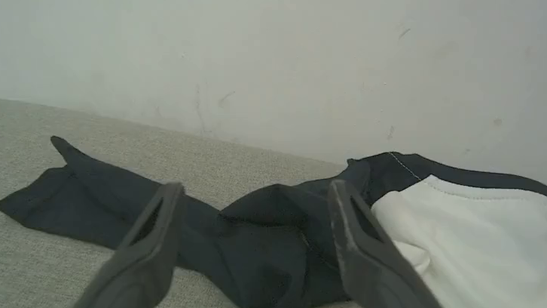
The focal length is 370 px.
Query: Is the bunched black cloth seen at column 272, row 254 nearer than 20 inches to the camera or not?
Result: yep
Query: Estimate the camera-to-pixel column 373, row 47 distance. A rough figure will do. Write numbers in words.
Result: eighteen inches
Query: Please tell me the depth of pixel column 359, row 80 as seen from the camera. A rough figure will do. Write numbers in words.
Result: nineteen inches
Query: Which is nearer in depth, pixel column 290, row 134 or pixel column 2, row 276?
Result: pixel column 2, row 276
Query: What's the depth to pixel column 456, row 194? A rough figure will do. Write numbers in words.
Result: ten inches
